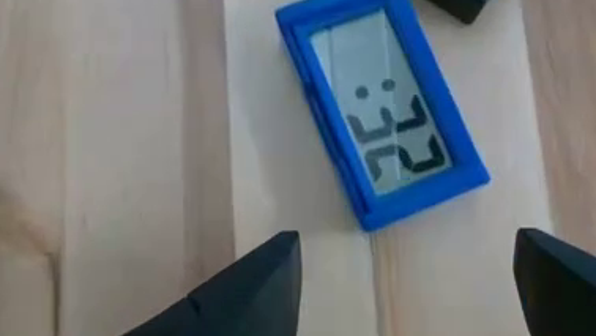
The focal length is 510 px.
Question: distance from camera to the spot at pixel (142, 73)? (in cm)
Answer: 14.9

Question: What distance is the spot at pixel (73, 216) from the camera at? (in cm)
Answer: 14.3

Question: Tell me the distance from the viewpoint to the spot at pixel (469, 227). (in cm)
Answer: 13.7

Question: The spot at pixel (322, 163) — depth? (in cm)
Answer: 14.2

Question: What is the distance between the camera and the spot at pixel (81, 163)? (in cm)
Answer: 14.5

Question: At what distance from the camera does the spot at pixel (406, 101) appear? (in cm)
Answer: 12.9

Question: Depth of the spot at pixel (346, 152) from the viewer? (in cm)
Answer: 12.6

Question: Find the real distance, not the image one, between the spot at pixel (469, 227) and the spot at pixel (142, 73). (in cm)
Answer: 10.1

